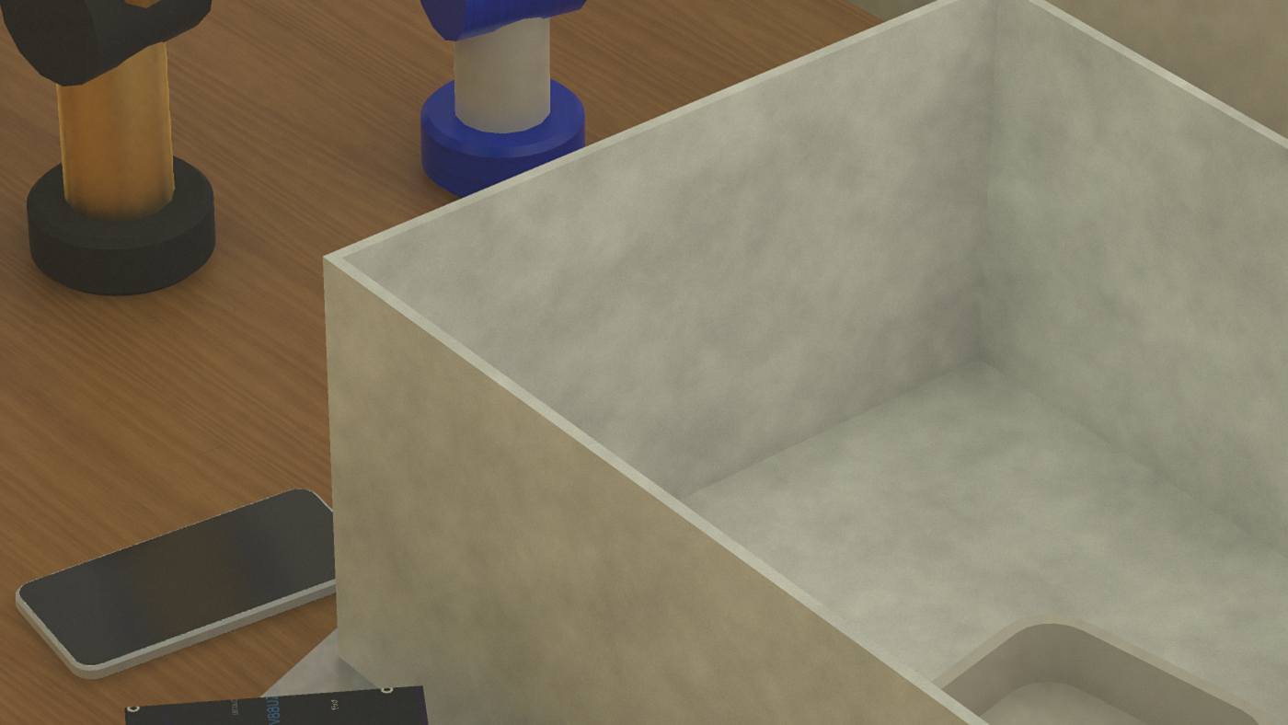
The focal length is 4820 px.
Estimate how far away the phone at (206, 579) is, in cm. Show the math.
True size ~ 15.2 cm
Endpoints: (42, 638), (333, 535)
Size in pixels = sqrt((333 - 42)**2 + (638 - 535)**2) = 309 px
Distance from the camera = focal length * true size / size in pixels = 4820 * 15.2 / 309 = 237.1 cm
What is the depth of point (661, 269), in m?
2.24
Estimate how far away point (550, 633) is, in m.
2.06
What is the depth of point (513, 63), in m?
2.53
